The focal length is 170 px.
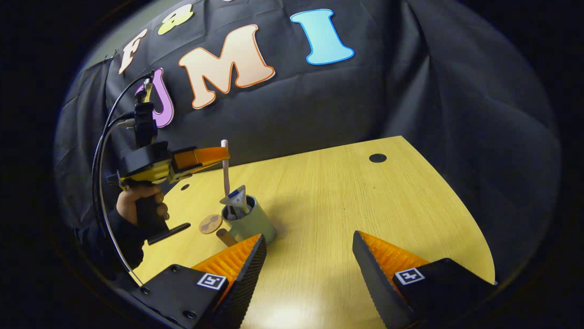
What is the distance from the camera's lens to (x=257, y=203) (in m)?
0.294

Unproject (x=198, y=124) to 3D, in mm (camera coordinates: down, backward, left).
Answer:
(-194, -635, 408)

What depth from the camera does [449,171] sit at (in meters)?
0.532

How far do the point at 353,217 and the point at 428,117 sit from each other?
1.916 ft

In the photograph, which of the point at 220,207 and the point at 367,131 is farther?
the point at 367,131

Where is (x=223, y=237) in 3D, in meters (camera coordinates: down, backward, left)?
(0.135, -0.240, 0.115)

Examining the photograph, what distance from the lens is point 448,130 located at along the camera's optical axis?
478 millimetres

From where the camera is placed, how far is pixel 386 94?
0.505 meters

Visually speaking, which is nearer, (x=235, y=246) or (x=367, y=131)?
(x=235, y=246)

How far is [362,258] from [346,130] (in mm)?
563

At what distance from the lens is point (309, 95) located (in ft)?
1.780

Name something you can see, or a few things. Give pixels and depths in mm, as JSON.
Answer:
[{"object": "coaster", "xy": [211, 223], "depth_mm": 403}, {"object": "wooden desktop", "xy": [339, 197], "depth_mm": 370}, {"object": "grey-green cup", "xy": [247, 218], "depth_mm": 263}, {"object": "toothpaste tube", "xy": [235, 197], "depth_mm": 263}]

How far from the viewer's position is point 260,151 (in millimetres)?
689

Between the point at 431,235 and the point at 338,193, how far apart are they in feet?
0.776

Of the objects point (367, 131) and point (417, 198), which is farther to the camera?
point (367, 131)

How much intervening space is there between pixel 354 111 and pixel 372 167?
0.256 meters

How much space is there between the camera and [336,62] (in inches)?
18.41

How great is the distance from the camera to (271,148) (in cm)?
67.6
